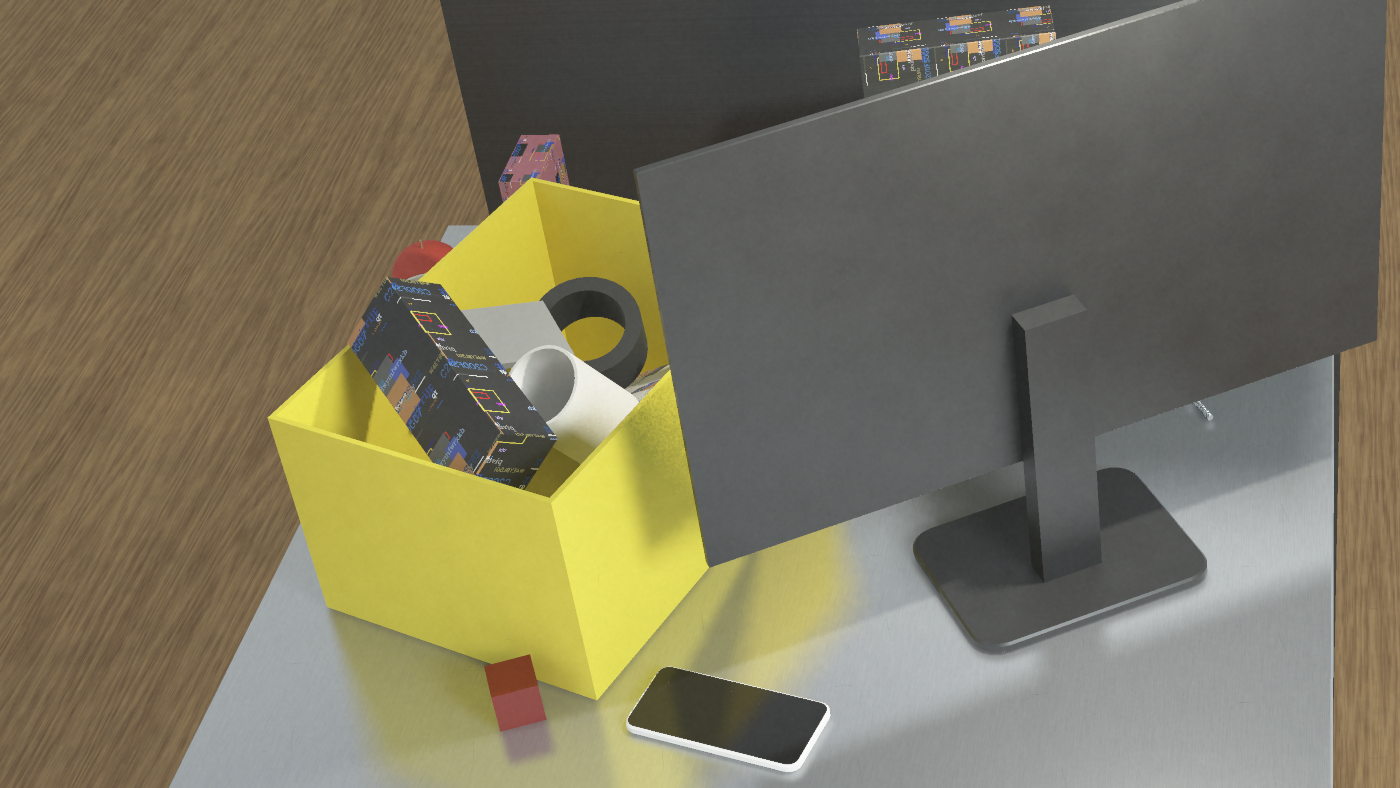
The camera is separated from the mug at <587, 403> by 7 ft.
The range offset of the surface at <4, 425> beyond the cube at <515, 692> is 7 ft.
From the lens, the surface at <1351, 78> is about 6 ft away.
